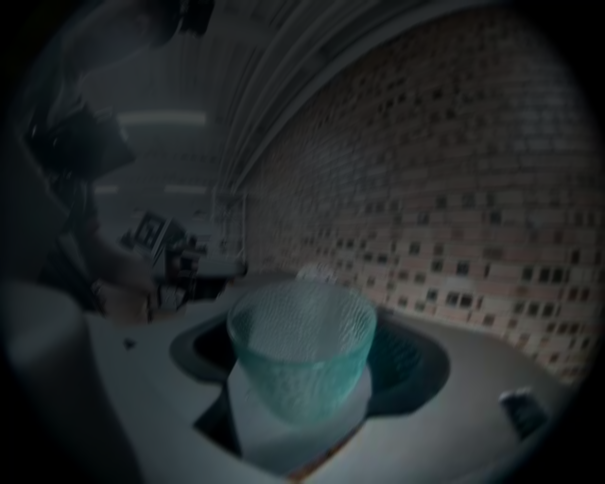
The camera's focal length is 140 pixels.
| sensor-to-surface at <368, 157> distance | 25.0 inches. |
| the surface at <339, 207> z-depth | 31.8 inches. |
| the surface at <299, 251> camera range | 45.7 inches. |
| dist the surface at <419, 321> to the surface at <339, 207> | 27.1 inches. |
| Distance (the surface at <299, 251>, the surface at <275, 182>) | 33.9 inches. |
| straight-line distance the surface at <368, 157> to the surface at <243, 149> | 86.3 inches. |
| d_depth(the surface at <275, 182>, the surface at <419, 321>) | 43.0 inches. |
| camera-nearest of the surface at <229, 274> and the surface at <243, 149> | The surface at <229, 274>. |
